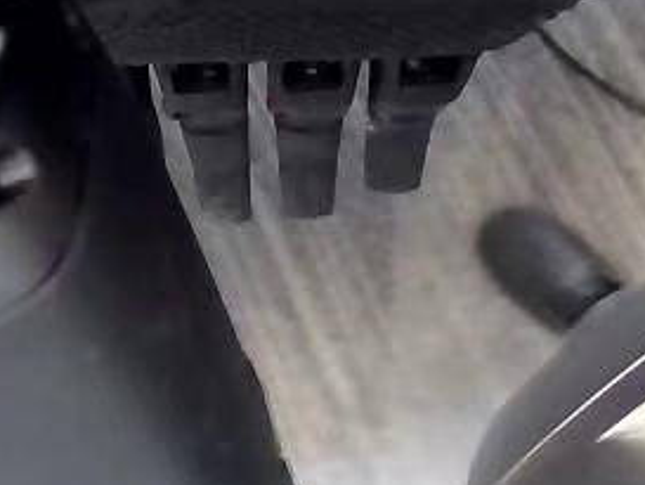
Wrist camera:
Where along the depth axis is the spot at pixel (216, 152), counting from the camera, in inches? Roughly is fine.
~6 in.
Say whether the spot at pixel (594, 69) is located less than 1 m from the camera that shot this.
Yes.
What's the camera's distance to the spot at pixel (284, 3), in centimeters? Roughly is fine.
~7 cm.
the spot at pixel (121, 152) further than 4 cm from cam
Yes.
